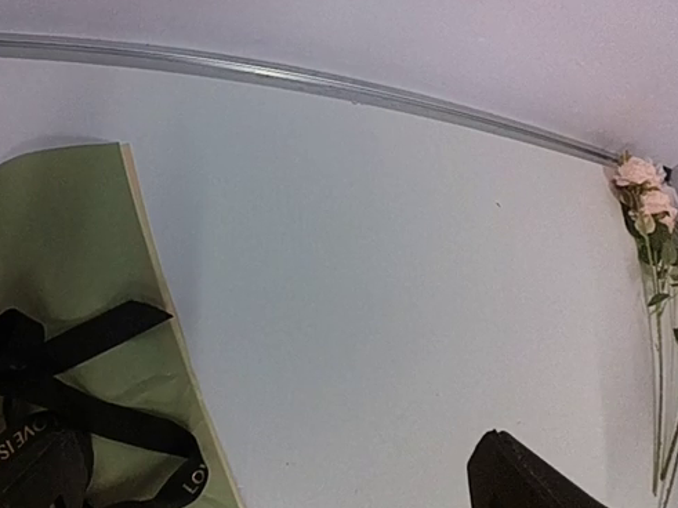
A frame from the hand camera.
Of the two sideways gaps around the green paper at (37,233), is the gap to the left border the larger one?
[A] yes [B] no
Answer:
B
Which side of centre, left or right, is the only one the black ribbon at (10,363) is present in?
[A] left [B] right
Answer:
A
